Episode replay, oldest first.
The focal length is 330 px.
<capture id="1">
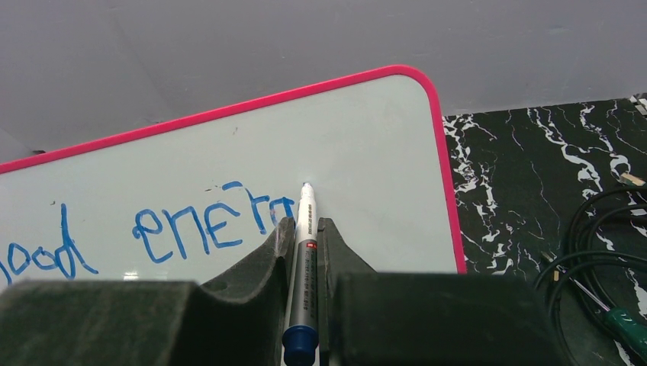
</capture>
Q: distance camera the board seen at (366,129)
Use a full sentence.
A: The depth of the board seen at (366,129) is 7.8 inches.
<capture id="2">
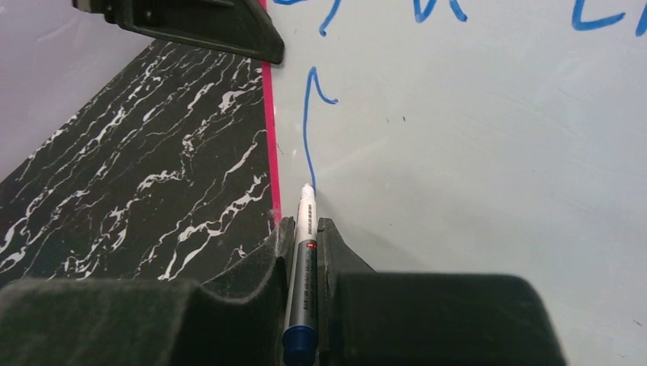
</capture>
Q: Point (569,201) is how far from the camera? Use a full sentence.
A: The camera depth at point (569,201) is 6.0 inches.
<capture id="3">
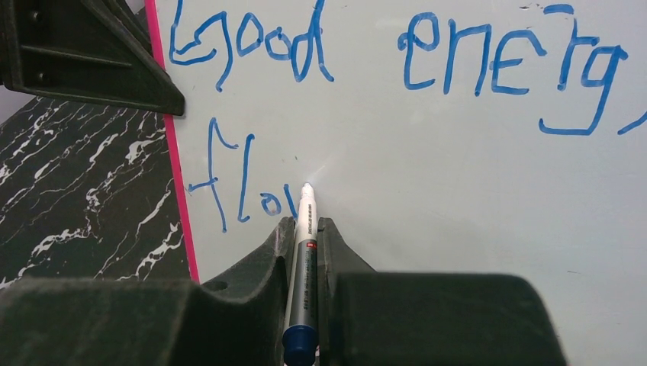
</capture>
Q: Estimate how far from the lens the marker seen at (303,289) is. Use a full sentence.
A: The distance from the camera to the marker seen at (303,289) comes out to 4.1 inches.
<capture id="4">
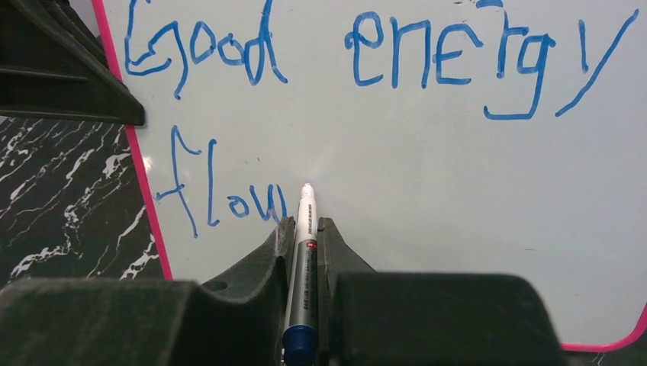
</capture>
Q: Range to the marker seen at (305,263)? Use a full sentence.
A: The distance from the camera to the marker seen at (305,263) comes out to 4.6 inches.
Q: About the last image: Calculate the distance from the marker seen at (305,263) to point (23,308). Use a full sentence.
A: The vector from the marker seen at (305,263) to point (23,308) has a length of 3.6 inches.
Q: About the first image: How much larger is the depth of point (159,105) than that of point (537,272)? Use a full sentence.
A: The additional distance from the camera to point (159,105), beyond point (537,272), is 10.6 inches.
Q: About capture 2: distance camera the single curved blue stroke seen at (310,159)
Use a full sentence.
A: The single curved blue stroke seen at (310,159) sits 8.1 inches from the camera.
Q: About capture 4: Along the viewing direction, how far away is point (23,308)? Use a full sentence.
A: Relative to the camera, point (23,308) sits at a depth of 1.3 inches.
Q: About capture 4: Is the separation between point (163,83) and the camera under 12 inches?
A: Yes.
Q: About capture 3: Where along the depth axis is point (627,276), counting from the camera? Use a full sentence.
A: The range from the camera to point (627,276) is 7.8 inches.
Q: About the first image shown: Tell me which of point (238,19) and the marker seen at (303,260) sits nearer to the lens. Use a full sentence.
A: Point (238,19) and the marker seen at (303,260) differ in depth, and the closer of them is the marker seen at (303,260).
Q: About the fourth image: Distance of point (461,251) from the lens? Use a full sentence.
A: Seen from the camera, point (461,251) lies at a depth of 8.7 inches.
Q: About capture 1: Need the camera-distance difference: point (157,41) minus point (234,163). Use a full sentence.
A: The range offset of point (157,41) beyond point (234,163) is 12.3 inches.
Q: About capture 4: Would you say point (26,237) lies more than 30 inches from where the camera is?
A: No.
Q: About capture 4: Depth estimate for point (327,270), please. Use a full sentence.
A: From where the picture was taken, point (327,270) is about 3.4 inches away.
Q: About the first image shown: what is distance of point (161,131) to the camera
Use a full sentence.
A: The estimated depth of point (161,131) from the camera is 7.8 inches.
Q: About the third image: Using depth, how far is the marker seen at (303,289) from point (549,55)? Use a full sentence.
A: In the real scene, the marker seen at (303,289) and point (549,55) are separated by 6.4 inches, point to point.
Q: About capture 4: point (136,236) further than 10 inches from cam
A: Yes.
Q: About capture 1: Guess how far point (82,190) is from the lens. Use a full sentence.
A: The depth of point (82,190) is 8.2 inches.
